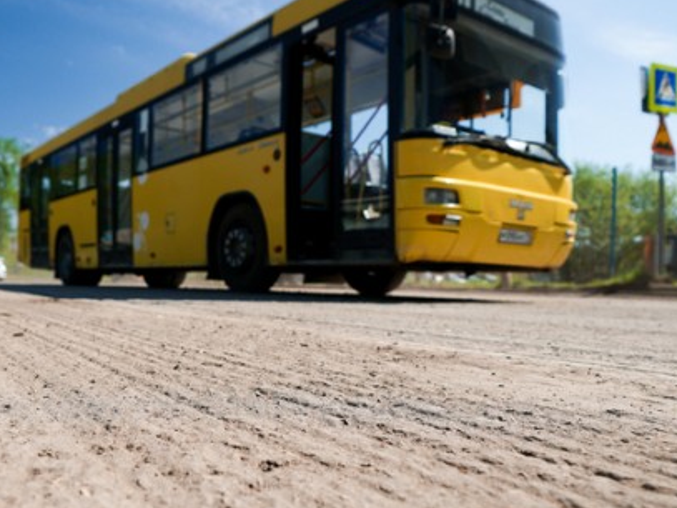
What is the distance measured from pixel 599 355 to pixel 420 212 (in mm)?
3671

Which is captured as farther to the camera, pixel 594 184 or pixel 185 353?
pixel 594 184

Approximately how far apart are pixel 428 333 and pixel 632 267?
18.6 meters

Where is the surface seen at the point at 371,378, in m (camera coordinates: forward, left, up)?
(1.69, -0.09, -0.35)

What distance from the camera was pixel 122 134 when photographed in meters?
10.1

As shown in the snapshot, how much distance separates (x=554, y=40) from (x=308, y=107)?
271cm

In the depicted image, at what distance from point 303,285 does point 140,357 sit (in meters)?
12.6

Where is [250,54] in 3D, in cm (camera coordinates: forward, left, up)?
(769, 112, 242)

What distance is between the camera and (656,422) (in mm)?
1290

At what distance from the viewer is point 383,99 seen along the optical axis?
21.3ft

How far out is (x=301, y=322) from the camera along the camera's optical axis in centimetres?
344

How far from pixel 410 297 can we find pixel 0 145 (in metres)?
52.2

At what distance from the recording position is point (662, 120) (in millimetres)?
13058

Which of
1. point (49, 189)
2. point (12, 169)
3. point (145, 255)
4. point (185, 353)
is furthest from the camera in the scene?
point (12, 169)

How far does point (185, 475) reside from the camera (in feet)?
2.81

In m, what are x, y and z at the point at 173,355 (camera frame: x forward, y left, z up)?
(1.99, 0.56, -0.34)

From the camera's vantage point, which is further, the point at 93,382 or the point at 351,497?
the point at 93,382

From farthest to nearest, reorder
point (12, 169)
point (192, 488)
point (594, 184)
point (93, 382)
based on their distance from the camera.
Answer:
point (12, 169), point (594, 184), point (93, 382), point (192, 488)

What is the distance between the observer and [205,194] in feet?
26.8

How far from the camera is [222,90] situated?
8.07 metres

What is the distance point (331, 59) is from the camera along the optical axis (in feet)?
23.2

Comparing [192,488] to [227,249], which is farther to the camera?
[227,249]

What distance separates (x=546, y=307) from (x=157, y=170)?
5.87 metres
